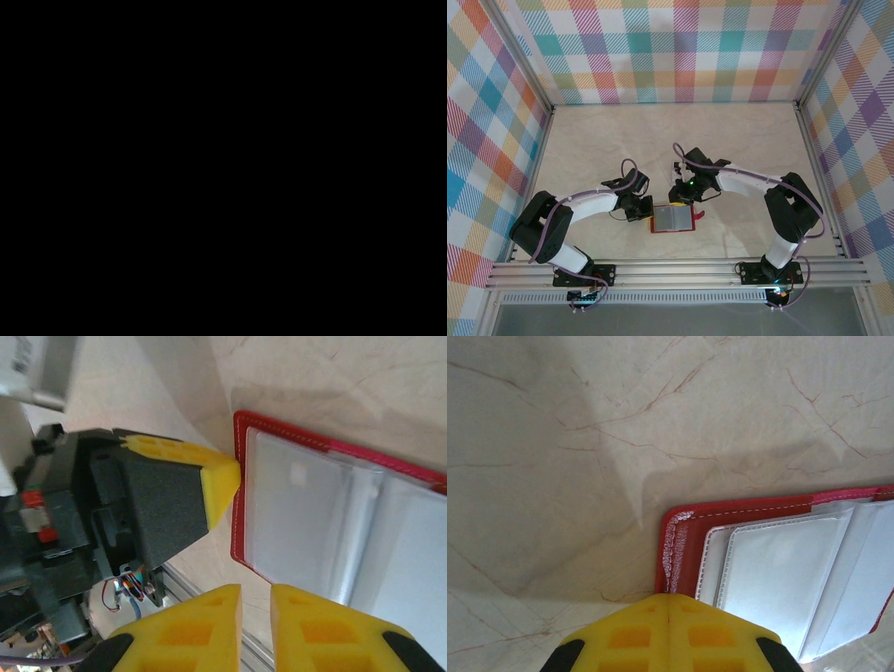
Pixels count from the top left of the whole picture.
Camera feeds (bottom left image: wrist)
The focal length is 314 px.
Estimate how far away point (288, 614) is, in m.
0.071
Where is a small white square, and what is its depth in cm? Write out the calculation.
Position in the image: (298, 474)
Edge pixels: (298, 462), (298, 486)
Span in the image = 486 - 462 = 24 px
Actual span ≈ 1.1 cm
Depth = focal length · actual span / span in the image = 314 · 1.1 / 24 = 14.4 cm
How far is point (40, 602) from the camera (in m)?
0.111
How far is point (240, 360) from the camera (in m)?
0.154
